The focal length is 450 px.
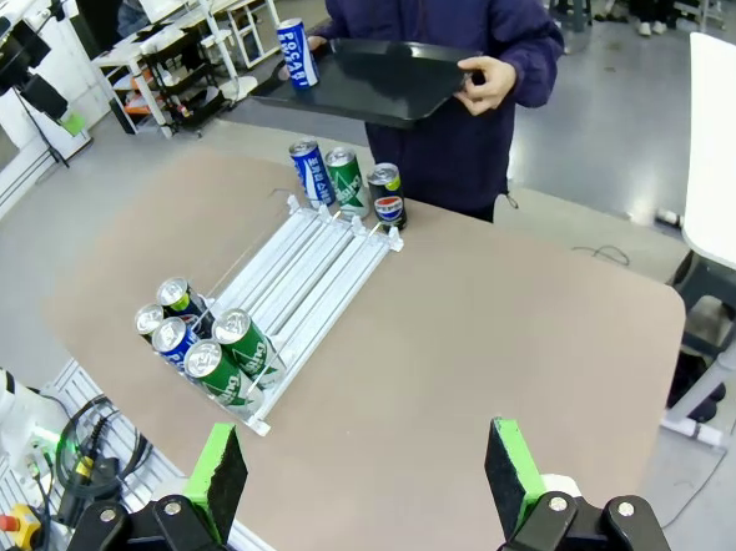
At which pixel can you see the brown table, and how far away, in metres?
(474, 328), 0.630 metres

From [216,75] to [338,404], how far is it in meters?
3.303

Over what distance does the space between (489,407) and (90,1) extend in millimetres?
4390

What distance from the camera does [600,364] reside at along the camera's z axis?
55.2 cm

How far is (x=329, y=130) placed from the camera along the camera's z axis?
2588 mm

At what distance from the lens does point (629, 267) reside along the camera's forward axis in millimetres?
1637

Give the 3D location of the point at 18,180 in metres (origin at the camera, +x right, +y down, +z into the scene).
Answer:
(-3.161, -0.886, 3.175)

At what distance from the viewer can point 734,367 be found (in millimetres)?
900

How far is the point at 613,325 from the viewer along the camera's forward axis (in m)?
0.582

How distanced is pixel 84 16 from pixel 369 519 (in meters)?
4.352

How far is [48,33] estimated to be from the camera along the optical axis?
2.826 m

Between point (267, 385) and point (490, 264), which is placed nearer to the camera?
point (267, 385)

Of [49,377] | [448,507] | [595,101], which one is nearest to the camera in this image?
[448,507]

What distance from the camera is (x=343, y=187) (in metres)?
0.748

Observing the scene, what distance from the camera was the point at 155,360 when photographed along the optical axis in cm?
71.2

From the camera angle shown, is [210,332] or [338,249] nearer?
[210,332]

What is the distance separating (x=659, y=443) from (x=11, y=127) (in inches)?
189.02

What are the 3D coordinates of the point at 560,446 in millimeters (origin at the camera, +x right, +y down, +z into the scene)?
(238, 211, 500)
